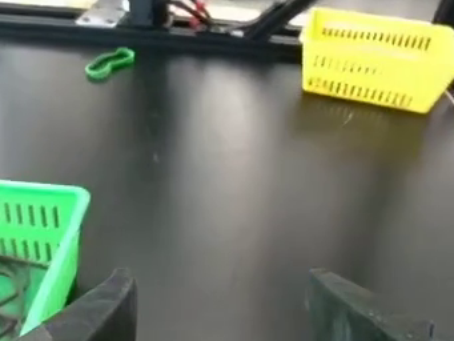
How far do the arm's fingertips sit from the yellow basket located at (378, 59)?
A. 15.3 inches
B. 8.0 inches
A. 15.3 inches
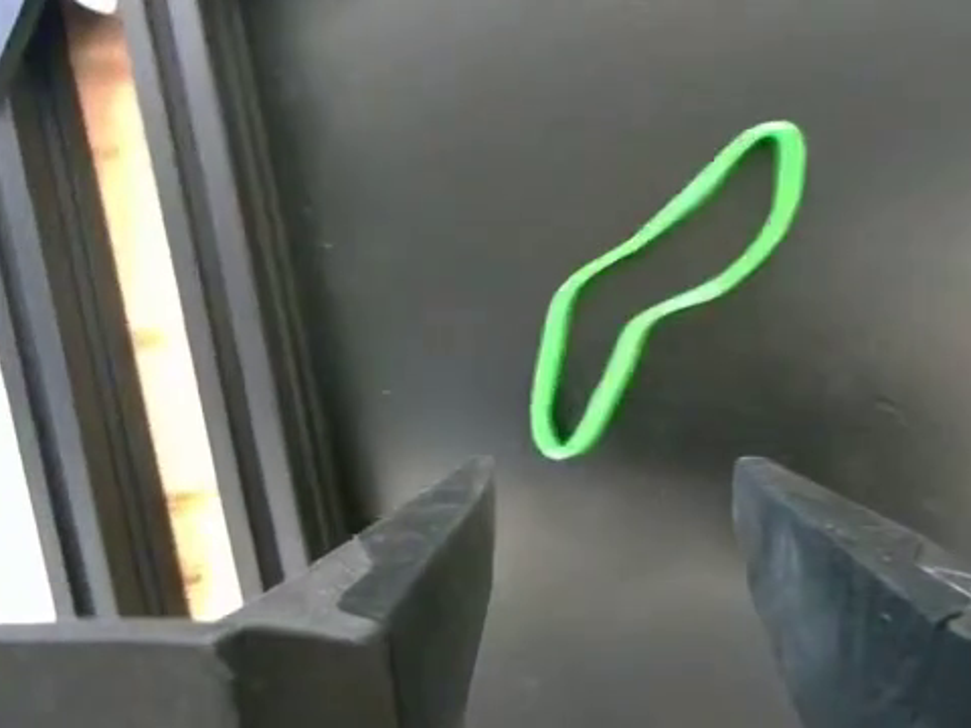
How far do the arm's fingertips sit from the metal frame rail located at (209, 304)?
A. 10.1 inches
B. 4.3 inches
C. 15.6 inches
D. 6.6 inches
B. 4.3 inches
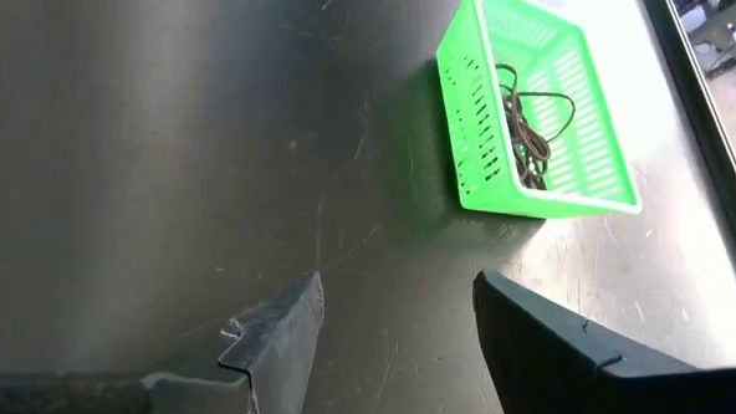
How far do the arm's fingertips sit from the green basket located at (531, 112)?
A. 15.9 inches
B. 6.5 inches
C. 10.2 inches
C. 10.2 inches
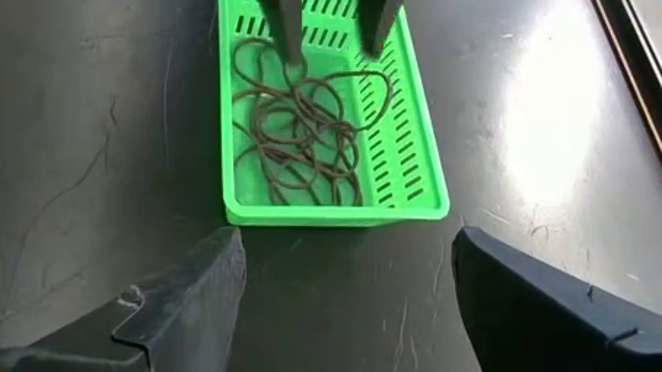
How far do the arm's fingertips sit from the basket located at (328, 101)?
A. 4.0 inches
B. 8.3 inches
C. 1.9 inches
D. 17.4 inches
B. 8.3 inches
